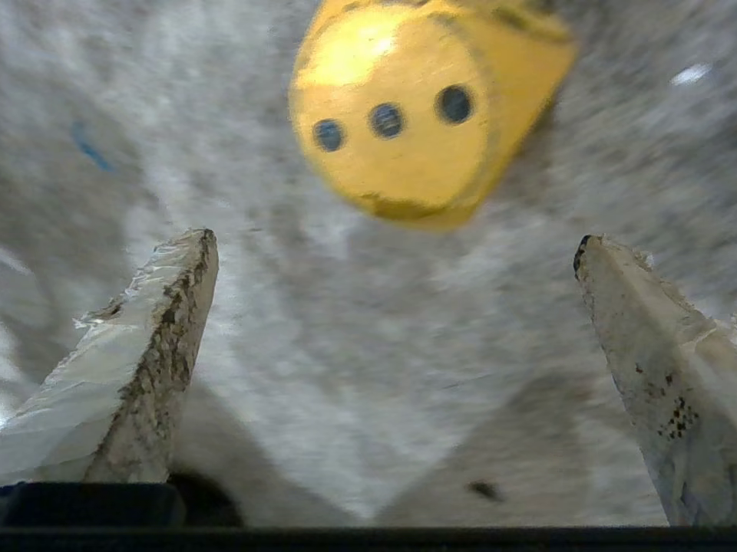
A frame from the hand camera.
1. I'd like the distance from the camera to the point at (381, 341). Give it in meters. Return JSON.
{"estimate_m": 0.198}
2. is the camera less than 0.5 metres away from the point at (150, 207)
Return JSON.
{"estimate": true}
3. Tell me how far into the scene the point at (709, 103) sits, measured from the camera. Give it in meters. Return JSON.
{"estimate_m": 0.114}
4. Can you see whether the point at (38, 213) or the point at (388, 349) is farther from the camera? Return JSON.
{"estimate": "point at (38, 213)"}
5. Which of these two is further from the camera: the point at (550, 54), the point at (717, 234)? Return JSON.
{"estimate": "point at (717, 234)"}
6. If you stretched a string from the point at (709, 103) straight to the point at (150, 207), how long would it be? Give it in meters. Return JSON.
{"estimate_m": 0.212}
